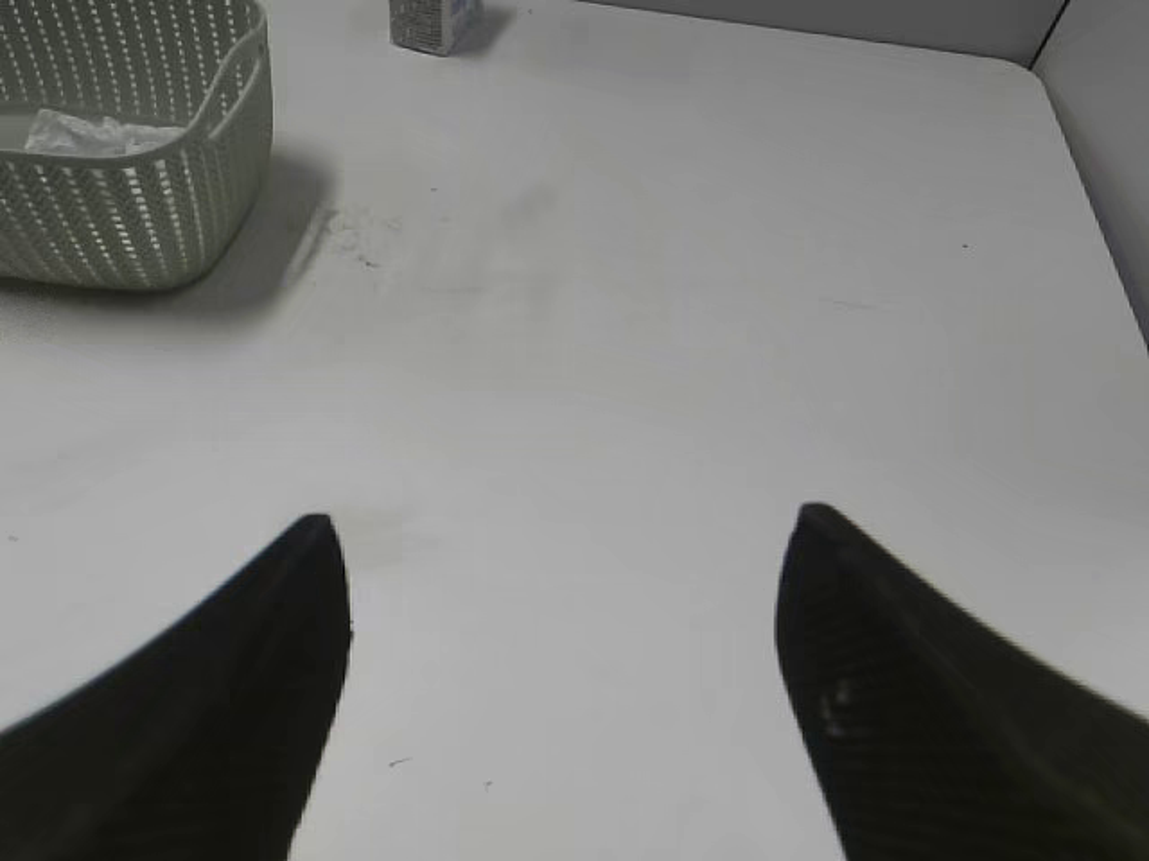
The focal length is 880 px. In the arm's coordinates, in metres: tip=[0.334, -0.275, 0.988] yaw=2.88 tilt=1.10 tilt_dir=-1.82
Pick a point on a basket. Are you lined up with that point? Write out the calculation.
Basket: pixel (126, 223)
Going straight down, the gripper lands: below the image
Offset right in the image ≈ -0.186 m
Offset up in the image ≈ 0.241 m
Image right, in the arm's axes = (cos(yaw), sin(yaw)) = (cos(2.88), sin(2.88)) = (-0.966, 0.259)
Image up, in the arm's axes = (-sin(yaw), cos(yaw)) = (-0.259, -0.966)
Move = offset right × image right + offset up × image up = -0.186 × (-0.966, 0.259) + 0.241 × (-0.259, -0.966) = (0.117, -0.281) m
New position = tip + move = (0.334, -0.275) + (0.117, -0.281) = (0.451, -0.556) m
Distance to move = √(0.117² + (-0.281)²) = 0.304 m
Lined up (within 0.02 m)? 0.304 ≥ 0.02, so no
